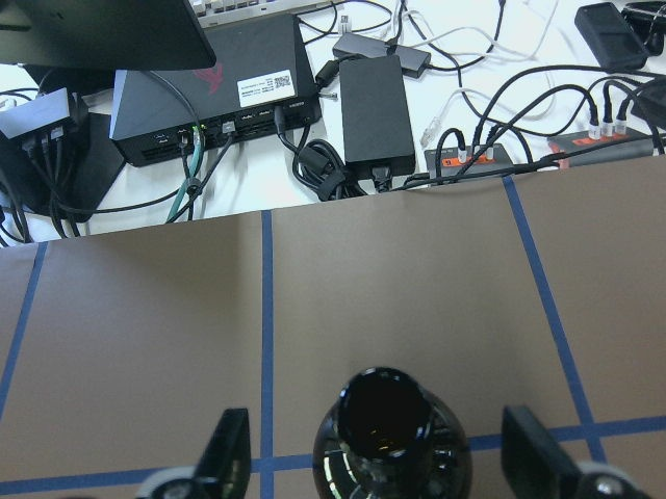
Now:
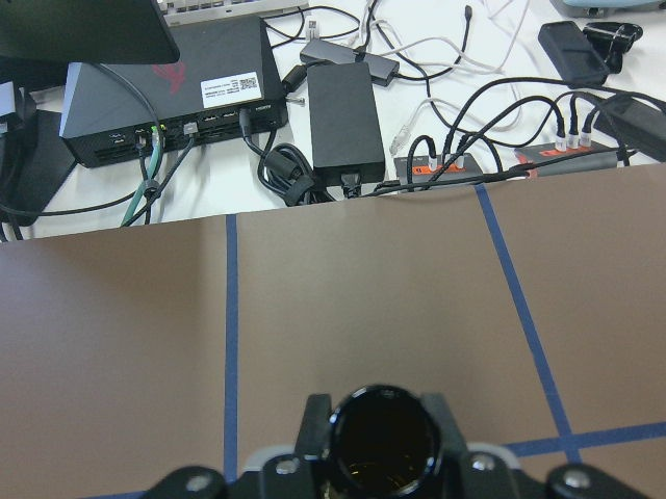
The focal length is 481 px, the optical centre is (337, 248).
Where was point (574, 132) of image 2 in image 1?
[609, 120]
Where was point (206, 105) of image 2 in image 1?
[243, 104]
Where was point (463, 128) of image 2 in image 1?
[494, 118]
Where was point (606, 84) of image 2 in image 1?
[645, 68]
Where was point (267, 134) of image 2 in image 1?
[301, 130]
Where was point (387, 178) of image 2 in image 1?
[418, 170]
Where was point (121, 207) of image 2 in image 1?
[166, 204]
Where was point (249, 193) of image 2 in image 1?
[285, 188]
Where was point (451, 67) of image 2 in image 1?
[483, 55]
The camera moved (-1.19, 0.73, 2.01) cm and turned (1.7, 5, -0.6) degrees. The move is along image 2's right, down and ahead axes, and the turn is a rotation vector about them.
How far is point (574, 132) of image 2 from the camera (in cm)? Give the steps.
Same point in image 1: (609, 120)
Lens distortion: small
With the camera's turn undone = (609, 120) rotated by (-1.7, -5, 0.6) degrees = (556, 143)
Parallax in x = 556 − 574 = -18 px
Pixels from centre = 556 − 337 = 219 px
Depth = (focal length × move right − pixels from centre × move ahead) / parallax = (481 × (-1.19) − 219 × 2.01) / (-18) = (-572.39 − 440.19) / (-18) = -1012.58 / (-18) = 56.3 cm
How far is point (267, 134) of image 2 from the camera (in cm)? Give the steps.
Same point in image 1: (301, 130)
Lens distortion: small
With the camera's turn undone = (301, 130) rotated by (-1.7, -5, 0.6) degrees = (260, 143)
Parallax in y = 143 − 134 = 9 px, too small to triangulate
Estimated depth ≈ 62.0 cm
